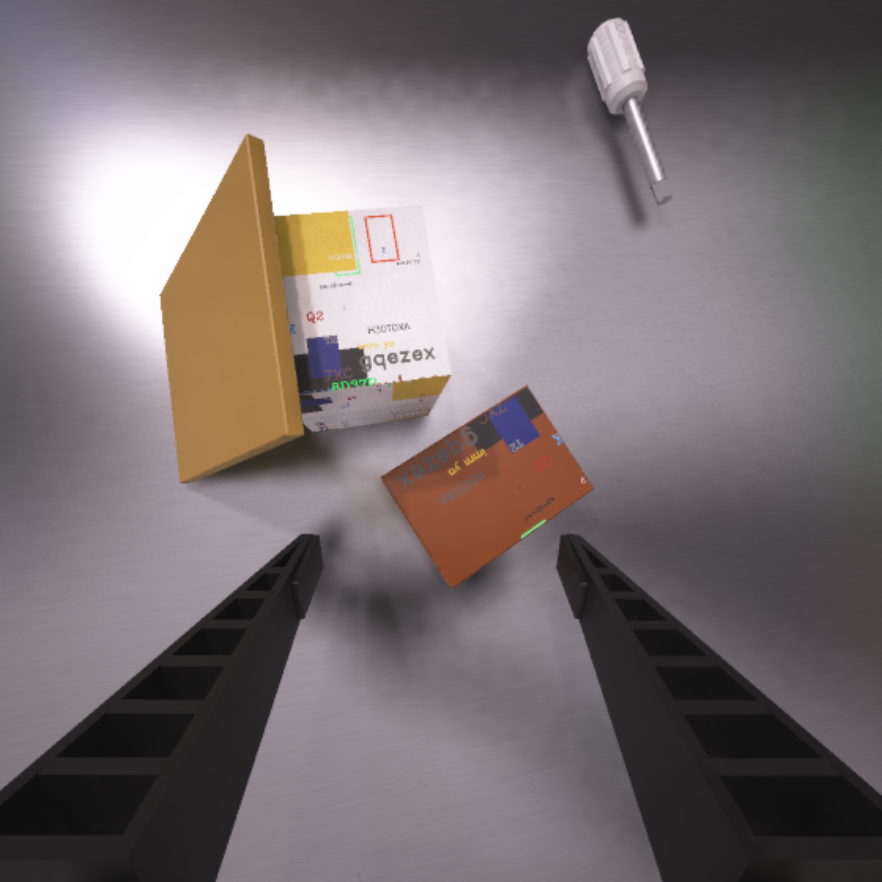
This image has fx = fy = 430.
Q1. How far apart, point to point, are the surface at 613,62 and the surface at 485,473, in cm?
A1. 23.2 centimetres

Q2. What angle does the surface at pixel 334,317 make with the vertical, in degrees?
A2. 90°

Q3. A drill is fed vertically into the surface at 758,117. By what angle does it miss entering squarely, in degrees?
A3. 0°

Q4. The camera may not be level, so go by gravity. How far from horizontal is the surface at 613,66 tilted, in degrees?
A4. 52°

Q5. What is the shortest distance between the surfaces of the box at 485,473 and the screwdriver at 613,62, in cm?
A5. 13.4 centimetres

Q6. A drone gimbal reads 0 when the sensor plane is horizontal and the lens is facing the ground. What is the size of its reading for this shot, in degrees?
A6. 10°

